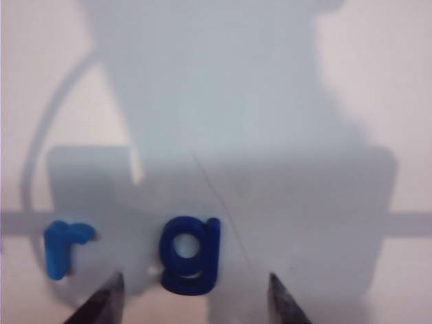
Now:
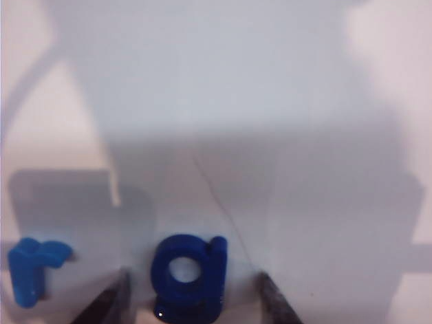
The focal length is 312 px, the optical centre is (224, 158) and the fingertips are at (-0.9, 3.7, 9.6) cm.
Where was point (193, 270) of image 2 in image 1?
[193, 247]
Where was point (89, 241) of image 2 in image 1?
[108, 223]
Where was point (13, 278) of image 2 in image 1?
[47, 253]
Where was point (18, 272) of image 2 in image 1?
[52, 246]
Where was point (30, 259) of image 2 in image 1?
[62, 236]
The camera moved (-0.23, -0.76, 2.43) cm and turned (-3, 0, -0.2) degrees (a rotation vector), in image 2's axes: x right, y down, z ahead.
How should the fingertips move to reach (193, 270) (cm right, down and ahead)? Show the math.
In image 1: (193, 247)
Lens distortion: small
With the camera's turn undone = (193, 247) rotated by (3, 0, 0.2) degrees = (193, 229)
Shift in y = 229 − 270 = -41 px
Pixels from centre = 229 − 158 = 71 px
Depth = (focal length × move down − pixels from centre × move ahead) / shift = (312 × (-0.76) − 71 × 2.43) / (-41) = (-237.12 − 172.53) / (-41) = -409.65 / (-41) = 10.0 cm
Right of the camera = (x − centre x) × depth / focal length = (193 − 224) × 10.0 / 312 = -1.0 cm
Down from the camera = (y − centre y) × depth / focal length = (270 − 158) × 10.0 / 312 = 3.6 cm
Offset = (right, down, depth) − fingertips = (-1.0, 3.6, 10.0) − (-0.9, 3.7, 9.6) = (-0.1, -0.1, 0.4) cm
If I closed now, would that point be between the fingertips? yes
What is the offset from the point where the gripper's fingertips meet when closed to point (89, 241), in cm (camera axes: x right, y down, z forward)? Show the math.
In image 1: (108, 223)
Lens distortion: small
With the camera's turn undone = (108, 223) rotated by (3, 0, 0.2) degrees = (109, 206)
Shift in y = 206 − 241 = -35 px
Pixels from centre = 206 − 158 = 48 px
Depth = (focal length × move down − pixels from centre × move ahead) / shift = (312 × (-0.76) − 48 × 2.43) / (-35) = (-237.12 − 116.64) / (-35) = -353.76 / (-35) = 10.1 cm
Right of the camera = (x − centre x) × depth / focal length = (89 − 224) × 10.1 / 312 = -4.4 cm
Down from the camera = (y − centre y) × depth / focal length = (241 − 158) × 10.1 / 312 = 2.7 cm
Offset = (right, down, depth) − fingertips = (-4.4, 2.7, 10.1) − (-0.9, 3.7, 9.6) = (-3.5, -1.0, 0.5) cm
If I closed now, would that point be between the fingertips? maybe
